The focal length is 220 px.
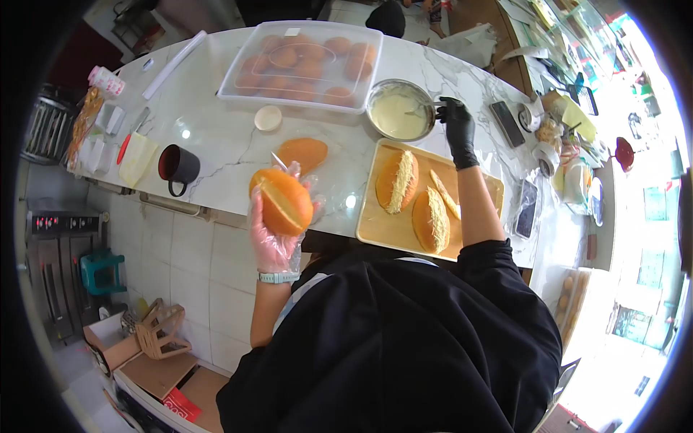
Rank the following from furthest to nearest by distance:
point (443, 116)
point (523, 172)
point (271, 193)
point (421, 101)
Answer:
point (523, 172) → point (421, 101) → point (443, 116) → point (271, 193)

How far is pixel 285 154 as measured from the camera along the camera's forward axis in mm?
447

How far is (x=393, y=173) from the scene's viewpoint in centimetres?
44.2

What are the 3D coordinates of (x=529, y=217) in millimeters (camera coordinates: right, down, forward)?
(498, -16, 493)

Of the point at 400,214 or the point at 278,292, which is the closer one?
the point at 278,292

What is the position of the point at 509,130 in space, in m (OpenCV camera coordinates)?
(0.448, -0.267, 0.491)

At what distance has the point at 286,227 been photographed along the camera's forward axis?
1.084ft

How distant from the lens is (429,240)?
1.490ft

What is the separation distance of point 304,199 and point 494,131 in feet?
1.796

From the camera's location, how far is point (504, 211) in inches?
20.09

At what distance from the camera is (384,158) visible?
0.456 meters

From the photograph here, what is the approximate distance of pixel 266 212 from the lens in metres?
0.322

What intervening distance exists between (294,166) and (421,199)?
0.267 metres

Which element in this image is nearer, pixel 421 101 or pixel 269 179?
pixel 269 179

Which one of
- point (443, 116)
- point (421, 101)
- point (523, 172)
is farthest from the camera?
point (523, 172)

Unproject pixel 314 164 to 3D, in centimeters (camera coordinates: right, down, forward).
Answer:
(-8.7, -12.6, 46.5)

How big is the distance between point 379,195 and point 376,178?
0.124ft

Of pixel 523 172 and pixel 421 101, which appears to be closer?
pixel 421 101

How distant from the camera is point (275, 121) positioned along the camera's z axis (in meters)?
0.440

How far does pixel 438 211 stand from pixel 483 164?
7.02 inches

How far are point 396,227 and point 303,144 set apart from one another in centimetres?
27.0

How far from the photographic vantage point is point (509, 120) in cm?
49.1

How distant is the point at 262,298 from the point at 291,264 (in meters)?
0.083
